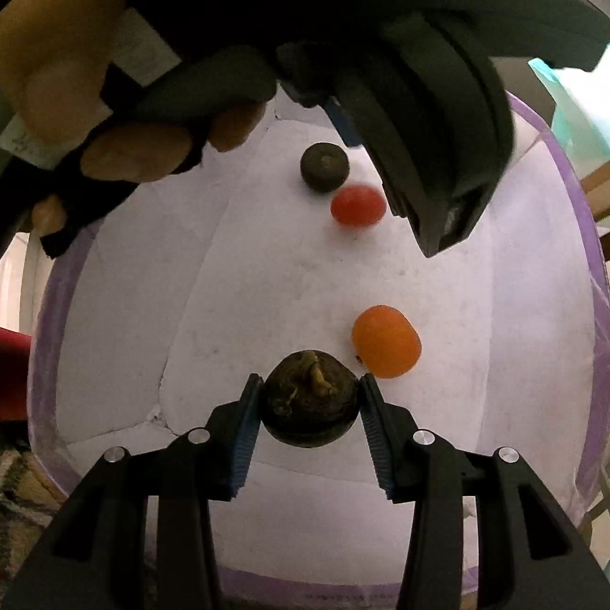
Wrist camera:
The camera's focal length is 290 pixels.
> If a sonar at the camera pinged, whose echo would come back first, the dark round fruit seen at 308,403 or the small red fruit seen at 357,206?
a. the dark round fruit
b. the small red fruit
a.
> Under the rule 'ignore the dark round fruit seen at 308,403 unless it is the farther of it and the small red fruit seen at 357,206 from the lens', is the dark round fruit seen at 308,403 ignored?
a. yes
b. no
a.
